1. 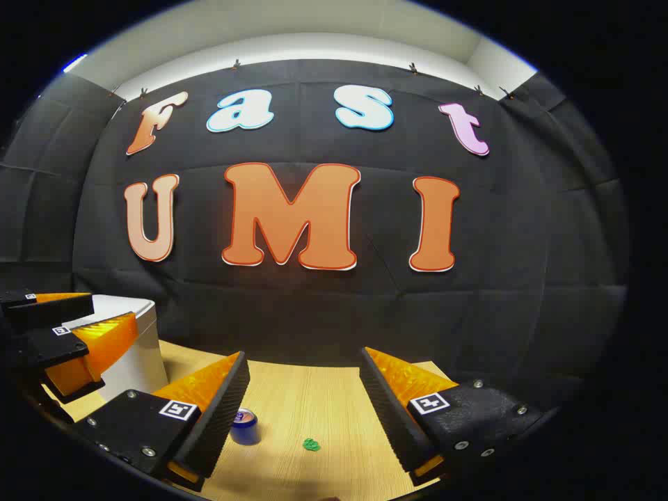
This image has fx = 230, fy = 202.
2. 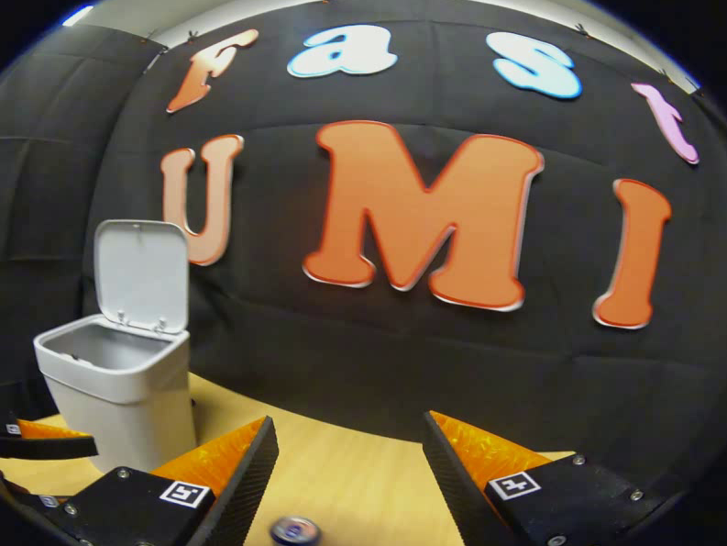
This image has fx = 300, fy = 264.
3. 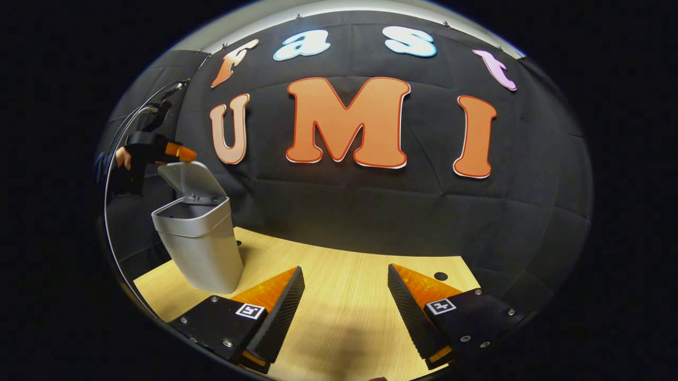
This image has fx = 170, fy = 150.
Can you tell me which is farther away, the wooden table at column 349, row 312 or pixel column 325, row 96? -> pixel column 325, row 96
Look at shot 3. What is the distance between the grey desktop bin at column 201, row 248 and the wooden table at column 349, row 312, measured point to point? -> about 44.1 cm
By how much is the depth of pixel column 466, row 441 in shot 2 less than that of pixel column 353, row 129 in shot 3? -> 35.6 cm
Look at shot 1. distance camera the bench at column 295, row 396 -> about 48.7 cm
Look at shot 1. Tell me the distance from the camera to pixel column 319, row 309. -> about 61.8 cm
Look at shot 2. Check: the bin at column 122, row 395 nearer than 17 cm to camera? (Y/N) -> N
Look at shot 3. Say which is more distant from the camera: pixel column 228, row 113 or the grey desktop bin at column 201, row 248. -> pixel column 228, row 113
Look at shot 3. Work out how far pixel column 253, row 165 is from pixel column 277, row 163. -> about 11.1 cm
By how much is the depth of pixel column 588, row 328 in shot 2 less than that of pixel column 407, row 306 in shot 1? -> 22.4 cm
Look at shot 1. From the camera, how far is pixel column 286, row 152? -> about 56.9 cm
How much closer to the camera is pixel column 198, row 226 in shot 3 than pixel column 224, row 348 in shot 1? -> 32.4 cm
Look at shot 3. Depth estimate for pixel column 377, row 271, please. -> about 54.8 cm
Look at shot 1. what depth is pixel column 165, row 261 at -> about 55.3 cm
